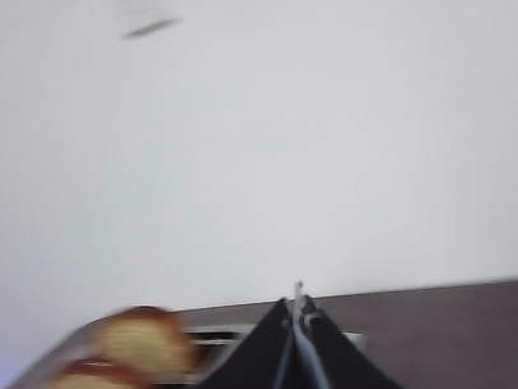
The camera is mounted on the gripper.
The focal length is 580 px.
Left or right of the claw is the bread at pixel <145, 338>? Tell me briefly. The bread at pixel <145, 338>? left.
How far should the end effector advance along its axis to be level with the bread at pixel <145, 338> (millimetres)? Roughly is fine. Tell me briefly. About 316 millimetres, forward only.
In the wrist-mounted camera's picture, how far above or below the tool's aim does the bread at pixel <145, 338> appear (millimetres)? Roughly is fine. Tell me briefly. Target offset 225 millimetres down.
